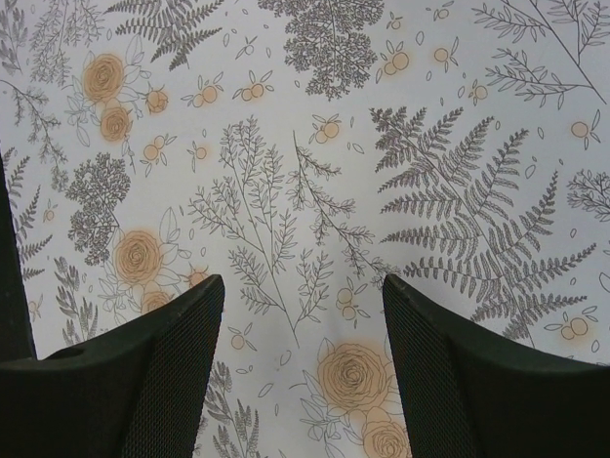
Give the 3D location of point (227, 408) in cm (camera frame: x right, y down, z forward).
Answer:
(-5.0, 11.7, 24.7)

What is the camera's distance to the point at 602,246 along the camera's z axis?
20.0 cm

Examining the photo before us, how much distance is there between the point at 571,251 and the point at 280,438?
0.658ft

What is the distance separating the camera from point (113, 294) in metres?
0.279

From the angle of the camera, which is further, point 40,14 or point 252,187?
point 40,14

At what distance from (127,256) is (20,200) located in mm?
117

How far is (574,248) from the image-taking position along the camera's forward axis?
0.666ft

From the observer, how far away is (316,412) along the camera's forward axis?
0.759 feet

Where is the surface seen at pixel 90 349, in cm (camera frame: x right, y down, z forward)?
(-4.4, 2.5, 7.8)

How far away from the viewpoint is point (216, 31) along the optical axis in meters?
0.278

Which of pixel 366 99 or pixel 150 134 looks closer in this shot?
pixel 366 99

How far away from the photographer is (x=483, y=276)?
21.4cm

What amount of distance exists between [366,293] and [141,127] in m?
0.205

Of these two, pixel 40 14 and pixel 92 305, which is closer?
pixel 92 305

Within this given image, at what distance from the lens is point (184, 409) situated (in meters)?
0.103

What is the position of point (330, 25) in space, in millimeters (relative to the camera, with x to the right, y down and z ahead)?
(17, -135, 254)

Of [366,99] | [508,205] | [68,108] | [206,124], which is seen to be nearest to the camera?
[508,205]

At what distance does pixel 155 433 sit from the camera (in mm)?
84

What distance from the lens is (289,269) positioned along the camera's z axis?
24.5 cm

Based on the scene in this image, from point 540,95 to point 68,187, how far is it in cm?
33.3

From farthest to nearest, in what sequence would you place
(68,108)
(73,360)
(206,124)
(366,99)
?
(68,108) > (206,124) > (366,99) > (73,360)

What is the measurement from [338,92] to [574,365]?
21.6cm

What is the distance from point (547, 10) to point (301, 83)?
0.149 m
